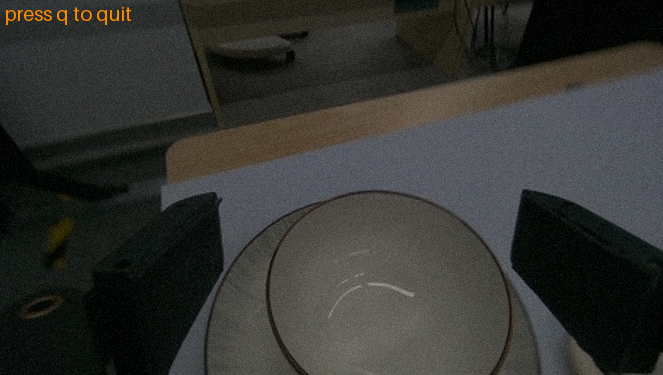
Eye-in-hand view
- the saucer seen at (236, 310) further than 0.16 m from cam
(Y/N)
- Y
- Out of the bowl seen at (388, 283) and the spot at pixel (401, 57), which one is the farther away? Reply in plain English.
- For the bowl seen at (388, 283) versus the spot at pixel (401, 57), the deeper object is the spot at pixel (401, 57).
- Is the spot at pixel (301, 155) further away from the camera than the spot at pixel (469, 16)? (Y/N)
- N
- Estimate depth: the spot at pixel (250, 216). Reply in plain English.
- The camera depth at the spot at pixel (250, 216) is 0.283 m.
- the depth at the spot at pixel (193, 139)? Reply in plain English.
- The spot at pixel (193, 139) sits 0.386 m from the camera.
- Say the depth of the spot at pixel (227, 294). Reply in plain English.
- Measured from the camera, the spot at pixel (227, 294) is 0.204 m away.
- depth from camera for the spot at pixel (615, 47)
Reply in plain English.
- The range from the camera to the spot at pixel (615, 47) is 1.066 m.
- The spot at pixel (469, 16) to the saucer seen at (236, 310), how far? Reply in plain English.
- Measured in 3D, the distance from the spot at pixel (469, 16) to the saucer seen at (236, 310) is 1.652 m.
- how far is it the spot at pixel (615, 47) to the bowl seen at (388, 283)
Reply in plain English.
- The distance of the spot at pixel (615, 47) from the bowl seen at (388, 283) is about 1.300 m.
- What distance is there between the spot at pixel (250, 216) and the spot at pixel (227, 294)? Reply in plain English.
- The distance separating the spot at pixel (250, 216) and the spot at pixel (227, 294) is roughly 0.089 m.
